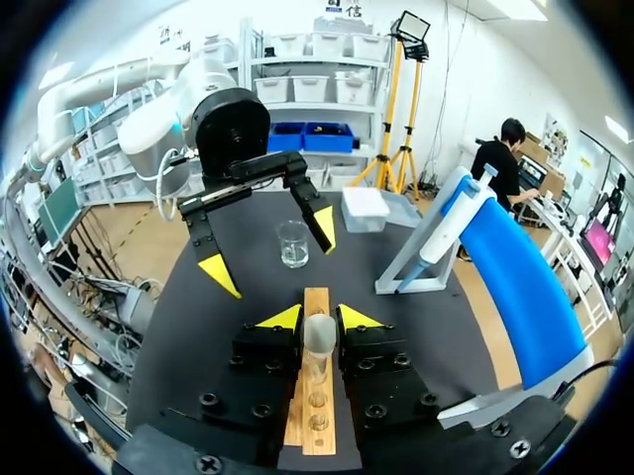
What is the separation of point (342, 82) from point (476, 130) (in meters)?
1.969

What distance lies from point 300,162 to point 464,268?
5.808ft

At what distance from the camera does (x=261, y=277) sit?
16.61 inches

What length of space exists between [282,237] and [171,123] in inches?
11.78

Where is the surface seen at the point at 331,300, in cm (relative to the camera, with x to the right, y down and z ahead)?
(1.9, 13.1, 38.5)

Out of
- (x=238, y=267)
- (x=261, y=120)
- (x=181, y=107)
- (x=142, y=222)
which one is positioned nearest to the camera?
(x=261, y=120)

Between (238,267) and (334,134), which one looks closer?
(238,267)

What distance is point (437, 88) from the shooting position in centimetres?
166.8

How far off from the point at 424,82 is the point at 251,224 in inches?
92.66

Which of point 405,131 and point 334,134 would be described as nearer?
point 334,134

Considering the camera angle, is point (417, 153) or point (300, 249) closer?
point (300, 249)

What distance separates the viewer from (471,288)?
1272 millimetres

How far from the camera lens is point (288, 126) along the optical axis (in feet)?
6.522

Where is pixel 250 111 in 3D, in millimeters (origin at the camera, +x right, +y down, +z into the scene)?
(-57, -96, 140)

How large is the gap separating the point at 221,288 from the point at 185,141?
300 millimetres

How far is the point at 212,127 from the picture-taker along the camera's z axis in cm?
13.3

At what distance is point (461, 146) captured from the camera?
5.921 ft

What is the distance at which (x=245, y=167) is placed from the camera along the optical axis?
180 millimetres

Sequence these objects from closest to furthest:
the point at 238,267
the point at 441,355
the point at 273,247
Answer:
the point at 441,355
the point at 238,267
the point at 273,247

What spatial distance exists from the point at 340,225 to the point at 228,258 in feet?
0.992

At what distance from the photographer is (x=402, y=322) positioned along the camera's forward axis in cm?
34.4

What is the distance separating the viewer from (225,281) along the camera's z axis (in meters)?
0.142

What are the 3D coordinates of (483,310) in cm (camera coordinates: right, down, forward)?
(119.2, 57.6, 110.7)
